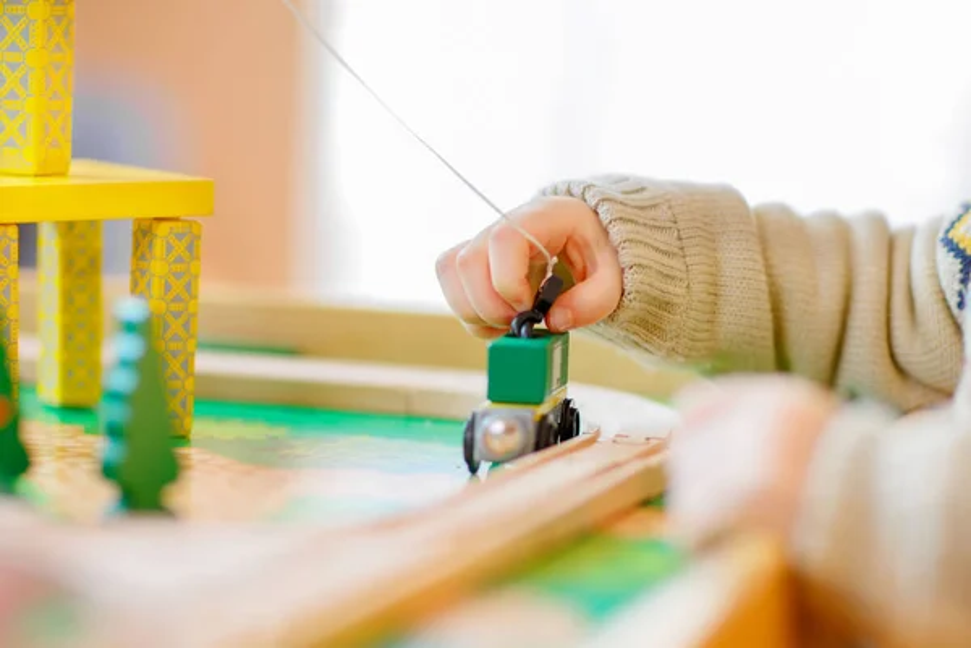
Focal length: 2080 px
farther from viewpoint the green toy tree at x=138, y=415 vs the sweater cuff at x=683, y=271: The sweater cuff
required jaw opening for the yellow painted wood at x=172, y=303: 2.2 centimeters
the green toy tree at x=138, y=415 maximum length: 5.6 centimeters
the yellow painted wood at x=172, y=303 real-world length: 7.5 centimeters
the sweater cuff at x=683, y=271 width across: 7.5 centimeters
